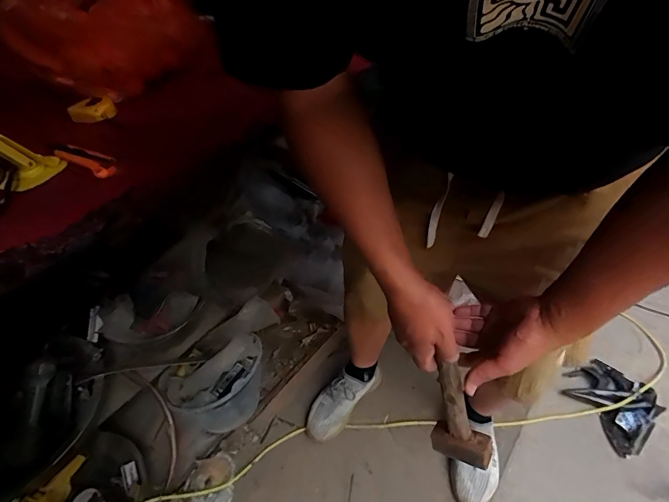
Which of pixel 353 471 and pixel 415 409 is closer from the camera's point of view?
pixel 353 471

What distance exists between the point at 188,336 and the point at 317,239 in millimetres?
605

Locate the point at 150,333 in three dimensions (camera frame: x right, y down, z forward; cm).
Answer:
(-46.5, 20.9, 95.2)

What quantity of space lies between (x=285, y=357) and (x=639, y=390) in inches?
40.95

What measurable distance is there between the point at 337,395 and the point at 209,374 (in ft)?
1.155

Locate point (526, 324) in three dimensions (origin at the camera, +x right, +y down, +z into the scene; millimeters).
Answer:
(242, 93, 483)

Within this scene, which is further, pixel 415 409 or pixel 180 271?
pixel 415 409

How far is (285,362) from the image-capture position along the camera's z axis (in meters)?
1.228

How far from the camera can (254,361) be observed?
3.366ft

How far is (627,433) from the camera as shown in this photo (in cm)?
102.7

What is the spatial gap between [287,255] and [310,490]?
2.404 ft

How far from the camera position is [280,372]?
3.959ft

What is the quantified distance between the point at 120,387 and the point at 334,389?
1.798 feet

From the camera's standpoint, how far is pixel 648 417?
1.038 meters

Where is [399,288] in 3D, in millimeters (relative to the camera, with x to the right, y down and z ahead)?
(77, 44, 453)

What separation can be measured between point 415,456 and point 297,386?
1.266 ft

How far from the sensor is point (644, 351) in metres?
1.194

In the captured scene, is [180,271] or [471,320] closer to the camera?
[471,320]

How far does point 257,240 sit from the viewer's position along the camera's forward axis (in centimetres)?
133.7

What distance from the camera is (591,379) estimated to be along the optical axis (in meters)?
1.145

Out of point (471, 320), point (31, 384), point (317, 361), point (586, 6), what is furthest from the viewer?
point (317, 361)

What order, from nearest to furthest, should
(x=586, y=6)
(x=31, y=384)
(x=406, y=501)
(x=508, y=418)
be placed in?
(x=586, y=6) < (x=31, y=384) < (x=406, y=501) < (x=508, y=418)

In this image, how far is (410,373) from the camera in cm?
116.8
